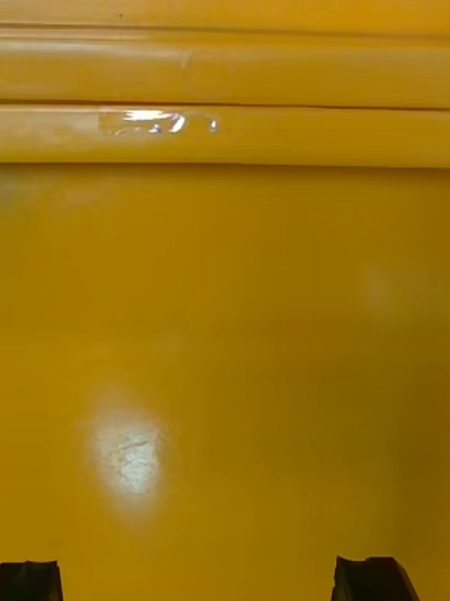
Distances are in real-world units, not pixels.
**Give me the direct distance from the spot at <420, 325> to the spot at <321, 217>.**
roughly 6.5 cm

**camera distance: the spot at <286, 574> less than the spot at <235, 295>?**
no

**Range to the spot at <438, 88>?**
roughly 15.9 cm

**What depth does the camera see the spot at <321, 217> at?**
roughly 23.6 cm

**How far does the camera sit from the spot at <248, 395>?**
roughly 26.4 cm

